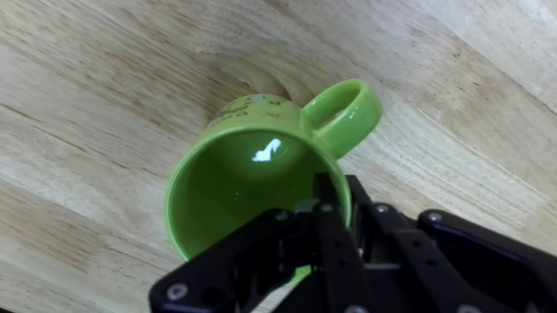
Q1. Tell me the distance between the camera and point 520,55. I need it in cm. Leave out the unit.
A1. 22.0

Q2. Tell me the distance between the camera and point 221,183. I need it in cm. Leave out the unit.
A2. 22.7

Q3. Tell me the distance between the camera and point 499,63. I need it in cm. Leave out the unit.
A3. 22.1

Q4. Tell me the distance between the camera and point 536,222. I need it in cm. Leave out the unit.
A4. 26.8

